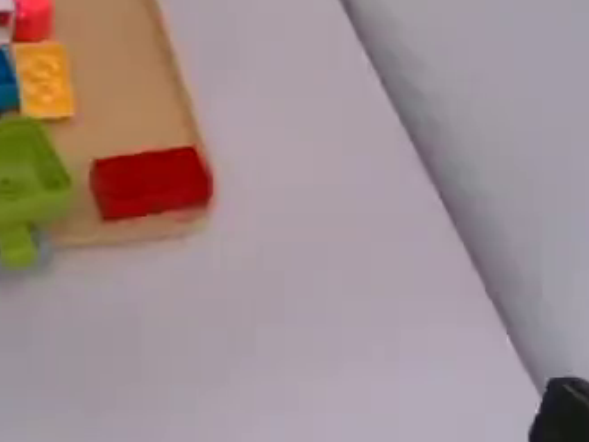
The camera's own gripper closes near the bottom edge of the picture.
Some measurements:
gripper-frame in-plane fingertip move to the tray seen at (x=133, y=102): Left 5 centimeters, down 9 centimeters.
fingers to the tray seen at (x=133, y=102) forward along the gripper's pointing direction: 37 centimeters.
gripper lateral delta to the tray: Left 5 centimeters.
